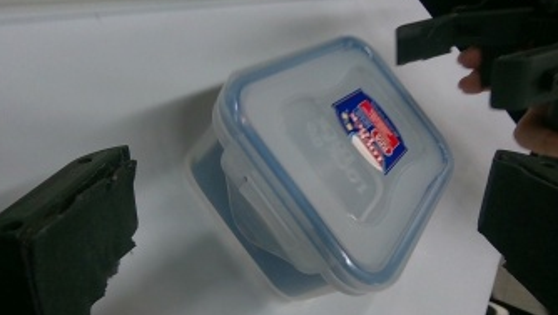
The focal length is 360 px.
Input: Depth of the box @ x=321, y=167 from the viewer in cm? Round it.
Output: 13
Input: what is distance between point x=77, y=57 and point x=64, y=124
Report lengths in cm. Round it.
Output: 3
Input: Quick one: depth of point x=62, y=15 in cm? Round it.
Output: 16
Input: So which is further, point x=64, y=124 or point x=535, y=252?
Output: point x=64, y=124
